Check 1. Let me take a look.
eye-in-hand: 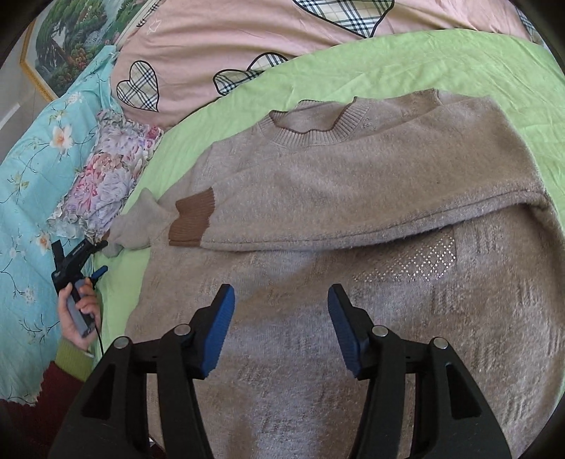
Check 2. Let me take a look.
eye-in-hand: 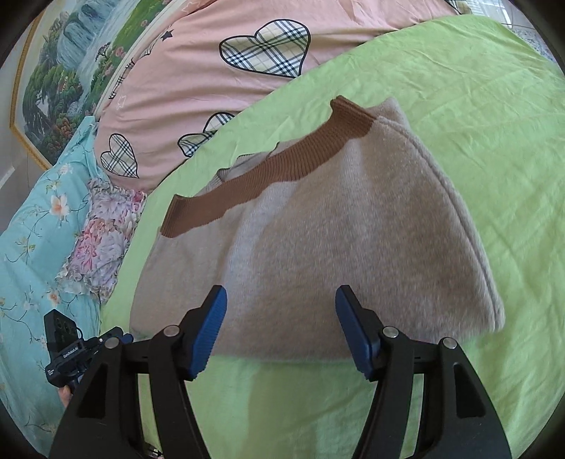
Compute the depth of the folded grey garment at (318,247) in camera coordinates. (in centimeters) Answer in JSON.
{"result_cm": 16.2}

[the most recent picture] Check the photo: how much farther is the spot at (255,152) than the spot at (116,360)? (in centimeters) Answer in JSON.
{"result_cm": 33.1}

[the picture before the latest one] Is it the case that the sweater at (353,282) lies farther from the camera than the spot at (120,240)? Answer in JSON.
{"result": false}

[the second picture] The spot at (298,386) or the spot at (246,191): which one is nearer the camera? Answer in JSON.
{"result": "spot at (298,386)"}

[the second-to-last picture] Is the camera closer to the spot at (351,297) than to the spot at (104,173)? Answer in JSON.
{"result": true}

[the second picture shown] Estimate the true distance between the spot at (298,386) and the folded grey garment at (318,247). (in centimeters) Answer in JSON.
{"result_cm": 10.3}

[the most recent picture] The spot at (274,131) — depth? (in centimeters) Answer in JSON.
{"result_cm": 38.1}

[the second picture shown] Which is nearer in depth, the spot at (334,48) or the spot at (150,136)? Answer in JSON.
{"result": "spot at (334,48)"}

